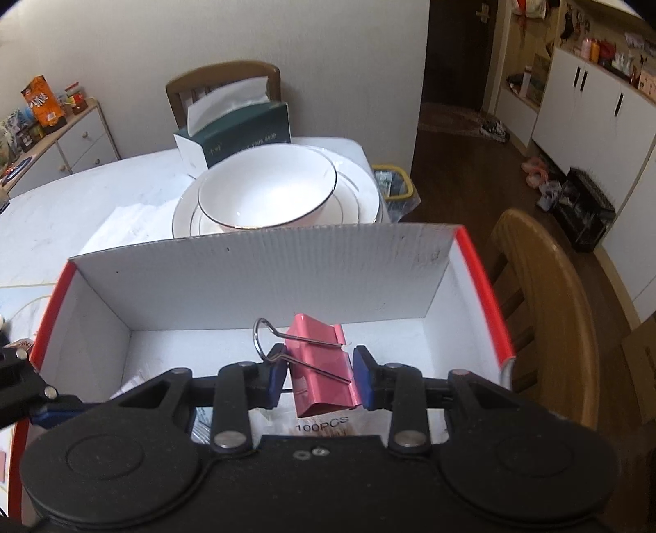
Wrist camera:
Question: The spot at pixel (390, 312) or the spot at pixel (178, 422), which one's closer?
Answer: the spot at pixel (178, 422)

Question: Depth reading at the spot at pixel (409, 271)?
Answer: about 203 mm

Question: Let me know the depth of the spot at pixel (144, 342).
Answer: about 248 mm

Question: is the spot at pixel (480, 313) closer than 200 mm to the camera
Answer: yep

Question: How far from the camera would you say the spot at pixel (241, 356) is?
Answer: about 241 mm

Question: i need the depth for the spot at pixel (519, 184)
Answer: about 1645 mm

Question: Estimate, in the real 3D scene, the distance from the spot at pixel (409, 271) to the spot at pixel (178, 422).
Answer: about 173 mm

